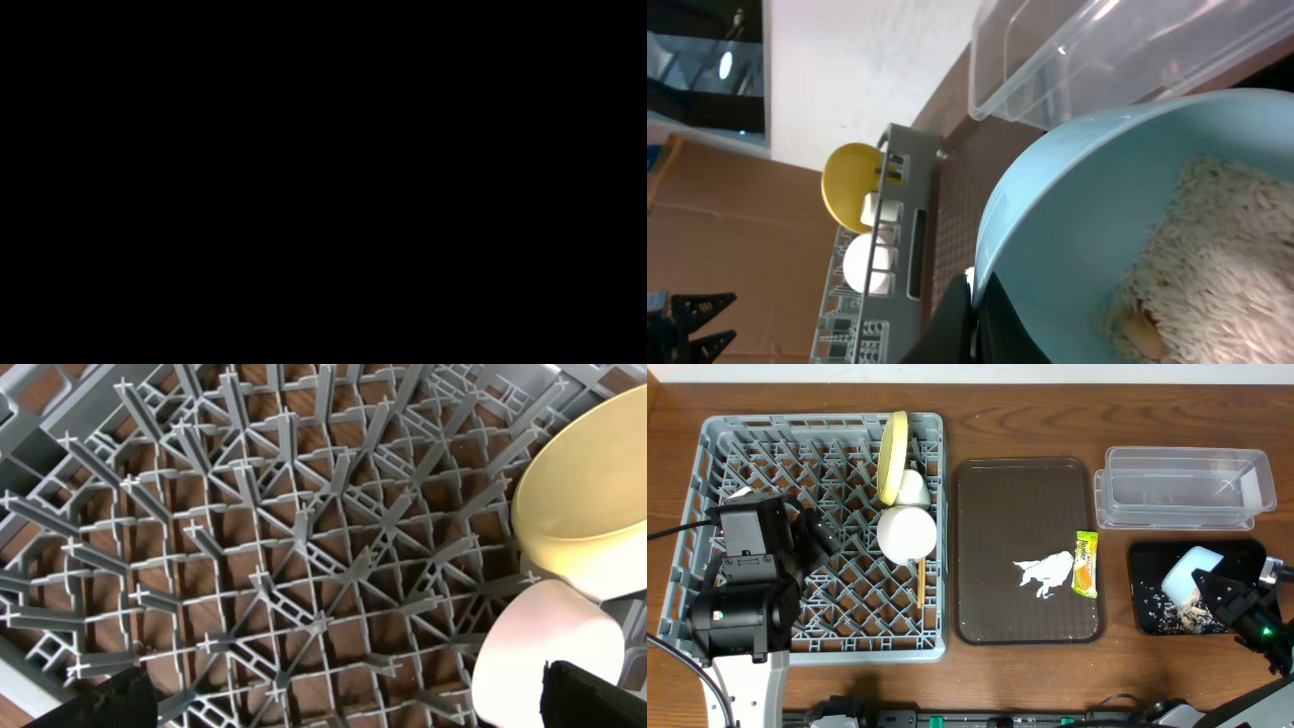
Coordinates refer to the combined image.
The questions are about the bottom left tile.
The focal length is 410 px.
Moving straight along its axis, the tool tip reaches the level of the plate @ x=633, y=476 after 0.194 metres.
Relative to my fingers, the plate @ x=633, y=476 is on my right.
